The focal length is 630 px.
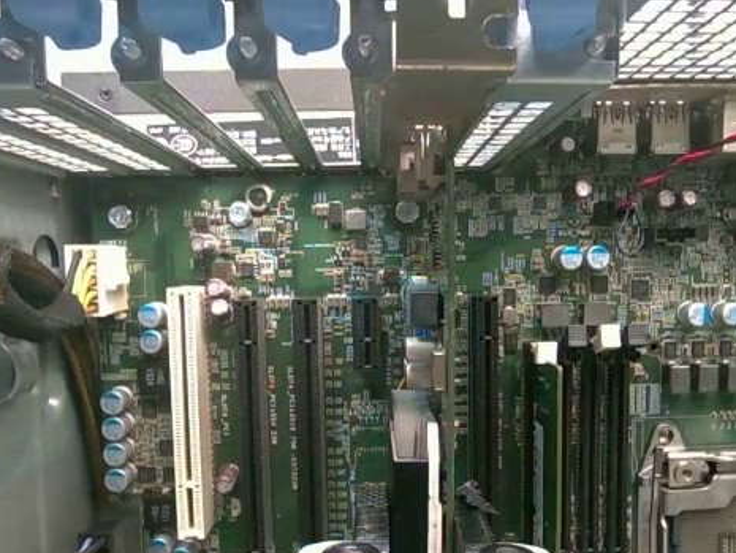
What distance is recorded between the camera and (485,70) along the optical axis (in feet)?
0.36

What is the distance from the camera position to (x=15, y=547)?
0.590 feet

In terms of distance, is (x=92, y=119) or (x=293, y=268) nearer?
(x=92, y=119)

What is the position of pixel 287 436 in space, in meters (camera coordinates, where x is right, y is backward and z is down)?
(-0.029, -0.221, 0.057)

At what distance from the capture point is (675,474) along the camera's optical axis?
216mm

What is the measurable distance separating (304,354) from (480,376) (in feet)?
0.20

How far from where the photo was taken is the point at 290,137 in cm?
16.5

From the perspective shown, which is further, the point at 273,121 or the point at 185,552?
the point at 185,552

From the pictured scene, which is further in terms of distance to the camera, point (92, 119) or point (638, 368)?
point (638, 368)

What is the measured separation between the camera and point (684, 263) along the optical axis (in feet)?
0.72

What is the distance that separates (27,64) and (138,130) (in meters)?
0.04

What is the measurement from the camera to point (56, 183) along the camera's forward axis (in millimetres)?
210

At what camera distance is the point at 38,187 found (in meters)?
0.20

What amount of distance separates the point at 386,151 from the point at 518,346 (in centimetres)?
8.7

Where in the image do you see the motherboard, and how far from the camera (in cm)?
[312, 241], 22.1 cm

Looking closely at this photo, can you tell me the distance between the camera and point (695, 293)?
0.22 metres

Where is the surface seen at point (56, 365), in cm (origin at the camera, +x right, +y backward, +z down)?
(-10.3, -20.7, 2.9)

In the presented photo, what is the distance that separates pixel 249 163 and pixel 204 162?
0.01 m

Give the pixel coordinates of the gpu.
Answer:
(417, 463)
